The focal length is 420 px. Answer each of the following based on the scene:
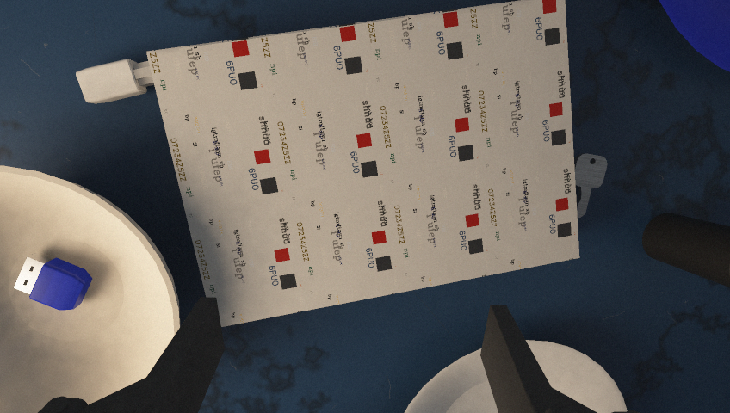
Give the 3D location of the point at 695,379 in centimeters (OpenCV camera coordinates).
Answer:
(25.5, 13.4, 32.2)

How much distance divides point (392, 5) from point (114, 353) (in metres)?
0.272

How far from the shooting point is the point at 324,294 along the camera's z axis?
0.789ft

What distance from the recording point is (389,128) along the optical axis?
0.228 m

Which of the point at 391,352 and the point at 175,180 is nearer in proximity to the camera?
the point at 175,180

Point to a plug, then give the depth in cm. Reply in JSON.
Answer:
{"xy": [114, 81], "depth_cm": 22.6}

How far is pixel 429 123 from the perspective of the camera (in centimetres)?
23.0

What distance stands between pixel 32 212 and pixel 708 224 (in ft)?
1.319

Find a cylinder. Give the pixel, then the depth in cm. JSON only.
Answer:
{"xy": [689, 245], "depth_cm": 25.7}

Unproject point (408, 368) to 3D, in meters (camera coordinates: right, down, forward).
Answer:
(0.030, 0.114, 0.292)

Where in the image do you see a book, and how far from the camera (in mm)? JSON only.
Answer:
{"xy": [373, 155], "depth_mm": 230}

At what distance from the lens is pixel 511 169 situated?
0.240 meters

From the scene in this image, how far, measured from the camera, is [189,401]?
10.9 centimetres

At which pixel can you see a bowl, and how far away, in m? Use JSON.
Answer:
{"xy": [109, 307], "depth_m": 0.257}

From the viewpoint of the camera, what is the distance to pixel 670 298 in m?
0.306

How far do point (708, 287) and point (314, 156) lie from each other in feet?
1.005

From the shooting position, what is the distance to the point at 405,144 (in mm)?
231

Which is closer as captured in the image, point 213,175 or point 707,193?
point 213,175

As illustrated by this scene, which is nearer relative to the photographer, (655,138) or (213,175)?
(213,175)

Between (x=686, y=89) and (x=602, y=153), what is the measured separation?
0.230 feet

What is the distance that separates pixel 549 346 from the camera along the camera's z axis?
0.276 m

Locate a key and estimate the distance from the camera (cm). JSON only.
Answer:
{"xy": [588, 177], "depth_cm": 27.8}
